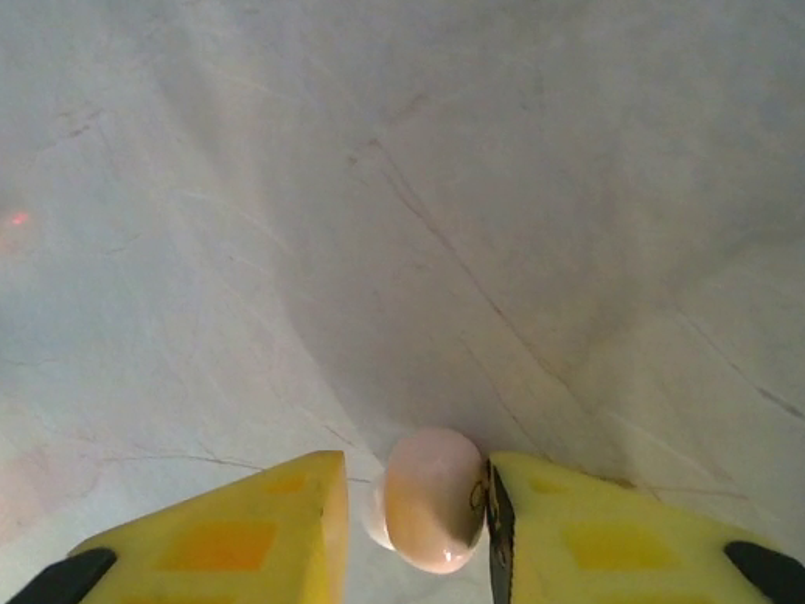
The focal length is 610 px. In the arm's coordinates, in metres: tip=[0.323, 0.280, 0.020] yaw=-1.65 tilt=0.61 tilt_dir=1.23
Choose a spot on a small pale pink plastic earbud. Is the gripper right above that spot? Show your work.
Small pale pink plastic earbud: pixel (435, 499)
Where the gripper would land: (415, 483)
Gap right in the picture: about 0.003 m
Gap up in the picture: about -0.001 m
Picture right, in the arm's axes = (cos(yaw), sin(yaw)) = (cos(-1.65), sin(-1.65)) = (-0.079, -0.997)
Picture up, in the arm's axes = (-sin(yaw), cos(yaw)) = (0.997, -0.079)
Move = gap right * picture right + gap up * picture up = 0.003 * (-0.079, -0.997) + (-0.001) * (0.997, -0.079) = (-0.001, -0.003) m
Target = tip + move = (0.323, 0.280) + (-0.001, -0.003) = (0.322, 0.277) m
Length of the move = sqrt((-0.001)^2 + (-0.003)^2) = 0.003 m
Lined up (within 0.02 m)? 0.003 < 0.02, so yes
